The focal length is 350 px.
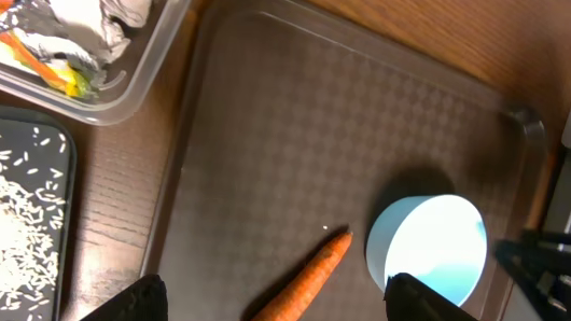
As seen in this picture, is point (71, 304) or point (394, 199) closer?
point (71, 304)

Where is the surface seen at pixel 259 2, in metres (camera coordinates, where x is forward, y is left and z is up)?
(0.275, 0.021, 0.123)

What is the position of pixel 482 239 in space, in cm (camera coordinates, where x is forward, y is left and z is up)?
(35.0, -19.5, -7.9)

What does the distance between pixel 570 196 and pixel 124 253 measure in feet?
1.60

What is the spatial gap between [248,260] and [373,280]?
13.6 cm

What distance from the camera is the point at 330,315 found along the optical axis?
0.33 meters

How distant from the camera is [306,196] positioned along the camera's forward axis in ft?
1.02

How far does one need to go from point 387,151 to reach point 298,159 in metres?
0.09

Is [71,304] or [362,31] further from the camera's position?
[362,31]

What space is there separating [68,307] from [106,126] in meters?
0.14

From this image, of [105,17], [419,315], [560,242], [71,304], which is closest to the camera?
[419,315]

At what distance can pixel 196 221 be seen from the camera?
276 millimetres

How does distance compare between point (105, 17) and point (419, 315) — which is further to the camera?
point (105, 17)

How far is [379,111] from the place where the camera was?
334 millimetres

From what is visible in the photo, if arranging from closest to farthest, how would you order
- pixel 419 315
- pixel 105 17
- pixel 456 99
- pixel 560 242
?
pixel 419 315, pixel 105 17, pixel 560 242, pixel 456 99

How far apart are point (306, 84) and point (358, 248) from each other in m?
0.16

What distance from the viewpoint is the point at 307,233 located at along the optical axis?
316 mm

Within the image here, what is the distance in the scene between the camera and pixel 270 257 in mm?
304

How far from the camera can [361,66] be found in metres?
0.32

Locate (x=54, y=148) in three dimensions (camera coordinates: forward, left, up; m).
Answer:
(0.233, 0.158, 0.008)

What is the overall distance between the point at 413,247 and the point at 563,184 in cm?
23.2

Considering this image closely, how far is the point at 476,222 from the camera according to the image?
0.34 meters

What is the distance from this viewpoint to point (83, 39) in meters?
0.21
